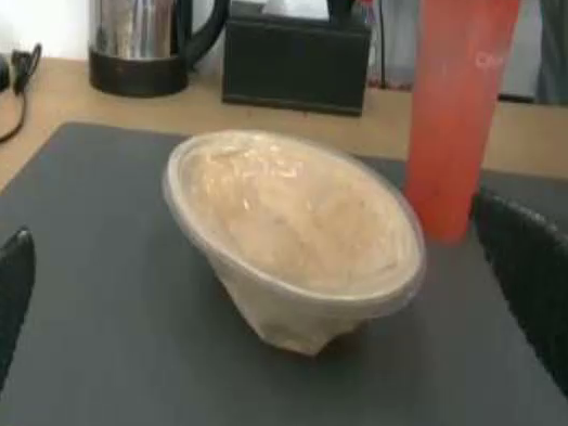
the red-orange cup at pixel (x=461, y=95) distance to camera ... 454 millimetres.
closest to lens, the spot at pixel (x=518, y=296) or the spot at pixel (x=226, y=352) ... The spot at pixel (x=518, y=296).
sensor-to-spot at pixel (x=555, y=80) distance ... 1275 millimetres.
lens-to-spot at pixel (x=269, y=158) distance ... 444 millimetres.
